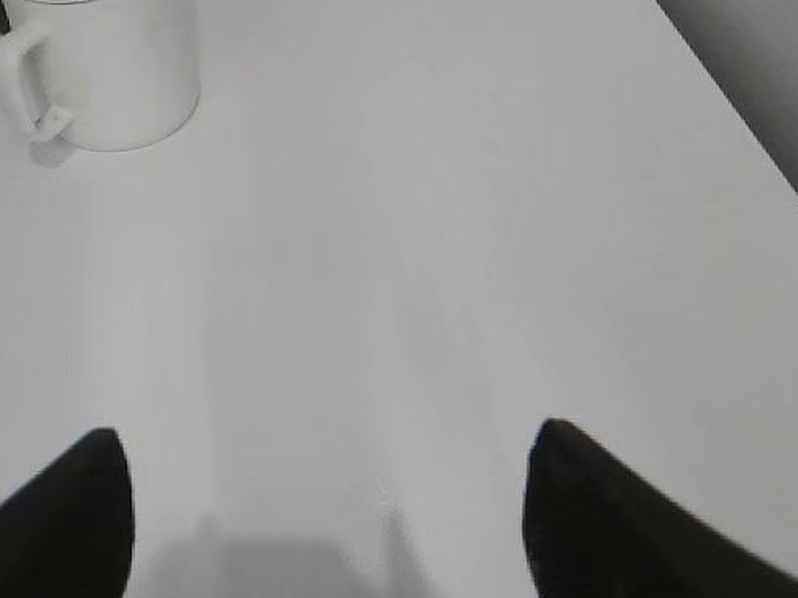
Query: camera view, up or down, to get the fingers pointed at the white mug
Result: Shift up, then it points at the white mug.
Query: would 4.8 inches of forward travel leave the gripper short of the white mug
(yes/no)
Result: yes
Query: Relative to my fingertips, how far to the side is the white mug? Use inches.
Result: That's 3.9 inches left.
